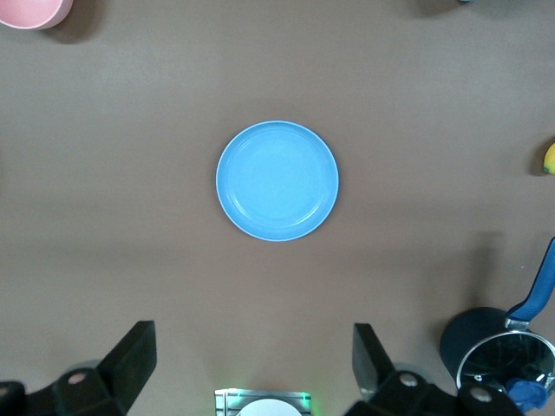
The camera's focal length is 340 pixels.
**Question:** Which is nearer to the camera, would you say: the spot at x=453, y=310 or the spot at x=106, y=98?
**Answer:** the spot at x=106, y=98

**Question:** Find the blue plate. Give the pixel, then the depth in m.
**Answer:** x=277, y=179, 0.566 metres

